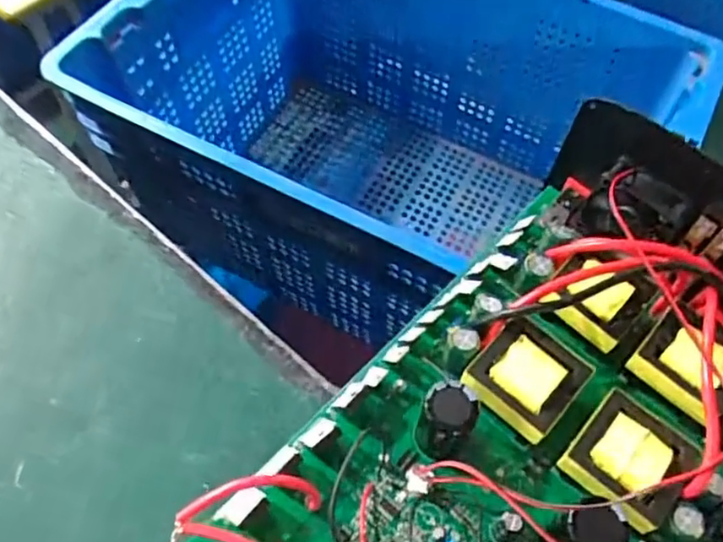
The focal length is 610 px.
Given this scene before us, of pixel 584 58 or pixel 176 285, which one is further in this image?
pixel 584 58

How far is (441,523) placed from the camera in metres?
0.27

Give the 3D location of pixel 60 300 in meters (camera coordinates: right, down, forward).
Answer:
(-0.157, 0.015, 0.330)

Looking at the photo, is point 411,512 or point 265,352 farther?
point 265,352

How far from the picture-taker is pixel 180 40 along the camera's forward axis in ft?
2.31

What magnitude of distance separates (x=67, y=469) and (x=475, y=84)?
0.73m

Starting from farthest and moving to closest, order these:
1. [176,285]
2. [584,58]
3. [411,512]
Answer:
[584,58], [176,285], [411,512]

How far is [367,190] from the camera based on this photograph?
0.92m

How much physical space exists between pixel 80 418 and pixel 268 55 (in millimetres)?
701

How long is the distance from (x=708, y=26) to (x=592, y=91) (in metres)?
0.89

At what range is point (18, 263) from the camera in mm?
340

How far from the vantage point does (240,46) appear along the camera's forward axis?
2.664 feet

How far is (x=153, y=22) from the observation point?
2.156ft

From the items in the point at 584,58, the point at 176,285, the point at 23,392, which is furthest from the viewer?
the point at 584,58

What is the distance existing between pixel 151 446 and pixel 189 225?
493 mm

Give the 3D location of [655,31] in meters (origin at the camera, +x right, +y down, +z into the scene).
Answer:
(0.328, -0.266, 0.657)

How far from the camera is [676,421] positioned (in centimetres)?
30.0

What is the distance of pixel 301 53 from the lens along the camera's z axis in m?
0.95

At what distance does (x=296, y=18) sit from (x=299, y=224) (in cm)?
45.1

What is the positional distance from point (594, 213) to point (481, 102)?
0.57m

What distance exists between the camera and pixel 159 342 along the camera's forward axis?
321 millimetres

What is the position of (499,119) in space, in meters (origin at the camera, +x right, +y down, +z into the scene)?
(0.203, -0.221, 0.877)

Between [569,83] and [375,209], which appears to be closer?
[569,83]
